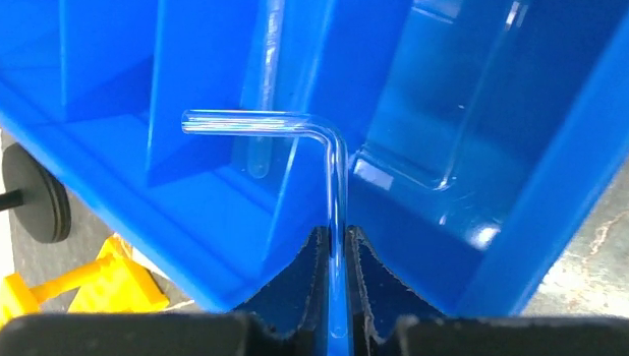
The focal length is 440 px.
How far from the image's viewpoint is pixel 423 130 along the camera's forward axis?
19.8 centimetres

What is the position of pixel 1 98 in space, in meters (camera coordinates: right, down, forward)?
(-0.188, -0.048, 0.277)

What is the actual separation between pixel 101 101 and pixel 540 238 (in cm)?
26.5

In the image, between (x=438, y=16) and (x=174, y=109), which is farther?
(x=174, y=109)

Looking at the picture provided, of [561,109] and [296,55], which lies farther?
[296,55]

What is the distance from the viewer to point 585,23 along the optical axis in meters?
0.149

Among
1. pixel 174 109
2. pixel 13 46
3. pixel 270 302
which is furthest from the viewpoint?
pixel 13 46

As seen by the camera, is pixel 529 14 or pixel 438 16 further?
pixel 438 16

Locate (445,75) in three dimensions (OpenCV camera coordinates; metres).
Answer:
(0.056, -0.044, 0.186)

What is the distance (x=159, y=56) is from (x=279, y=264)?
4.22 inches

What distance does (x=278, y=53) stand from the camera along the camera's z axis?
0.236m

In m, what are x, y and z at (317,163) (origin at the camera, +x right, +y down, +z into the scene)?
(0.001, -0.006, 0.177)

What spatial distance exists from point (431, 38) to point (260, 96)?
0.103 metres

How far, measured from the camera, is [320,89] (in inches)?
6.54

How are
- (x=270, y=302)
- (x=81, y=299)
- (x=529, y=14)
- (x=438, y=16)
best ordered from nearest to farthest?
(x=270, y=302) → (x=529, y=14) → (x=438, y=16) → (x=81, y=299)

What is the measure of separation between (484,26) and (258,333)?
0.171 m

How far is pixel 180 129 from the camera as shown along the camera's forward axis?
23.1cm

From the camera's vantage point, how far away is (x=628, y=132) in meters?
0.084

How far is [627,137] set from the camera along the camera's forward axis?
3.35 inches

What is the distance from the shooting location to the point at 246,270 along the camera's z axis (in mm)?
200

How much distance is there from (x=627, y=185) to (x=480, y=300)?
8.3 cm

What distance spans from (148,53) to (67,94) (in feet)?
0.181

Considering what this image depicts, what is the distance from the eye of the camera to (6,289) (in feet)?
1.084
